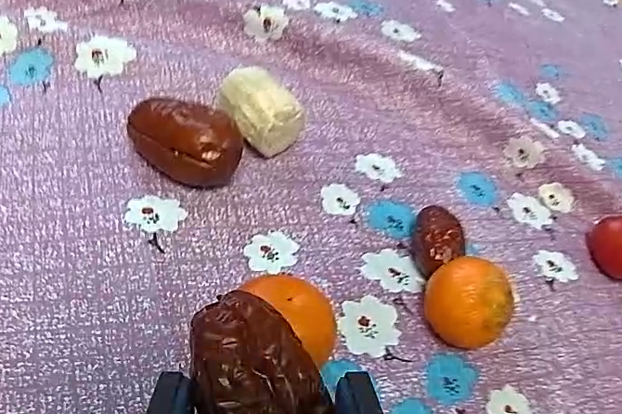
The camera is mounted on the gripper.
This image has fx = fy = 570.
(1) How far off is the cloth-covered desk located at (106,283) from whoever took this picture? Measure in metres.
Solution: roughly 0.182 m
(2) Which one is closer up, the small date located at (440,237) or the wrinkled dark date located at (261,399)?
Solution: the wrinkled dark date
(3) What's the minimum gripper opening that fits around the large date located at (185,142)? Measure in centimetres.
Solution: roughly 3.1 cm
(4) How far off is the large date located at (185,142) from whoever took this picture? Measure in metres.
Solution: roughly 0.202 m
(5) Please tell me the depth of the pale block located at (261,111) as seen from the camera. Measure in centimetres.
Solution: roughly 22.2 cm
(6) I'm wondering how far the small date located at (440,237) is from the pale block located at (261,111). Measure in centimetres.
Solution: roughly 8.5 cm
